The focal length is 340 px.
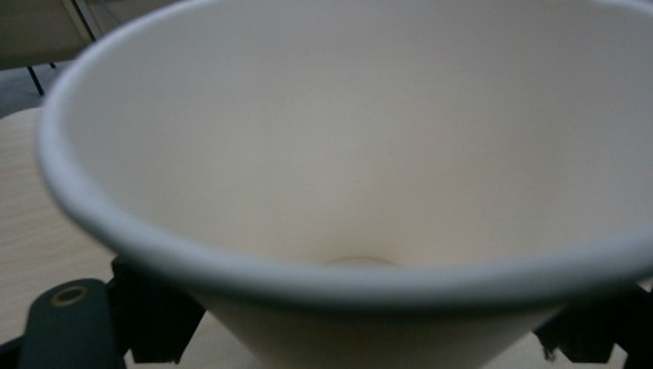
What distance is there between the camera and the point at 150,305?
66mm

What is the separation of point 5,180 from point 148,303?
225mm

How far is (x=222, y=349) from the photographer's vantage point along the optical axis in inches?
5.01

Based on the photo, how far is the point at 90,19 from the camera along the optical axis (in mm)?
1197

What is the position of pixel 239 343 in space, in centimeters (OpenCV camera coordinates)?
(-3.3, 6.1, 12.8)

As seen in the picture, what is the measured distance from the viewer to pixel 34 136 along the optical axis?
9.90 inches

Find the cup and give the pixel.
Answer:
(347, 154)

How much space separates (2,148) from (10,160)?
23 mm

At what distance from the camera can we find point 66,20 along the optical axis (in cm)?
119.4

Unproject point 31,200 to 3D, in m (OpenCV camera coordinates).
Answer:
(-0.175, 0.009, 0.197)

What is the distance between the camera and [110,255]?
163 mm

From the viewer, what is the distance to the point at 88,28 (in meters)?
1.22

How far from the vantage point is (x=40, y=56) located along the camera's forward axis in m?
1.25
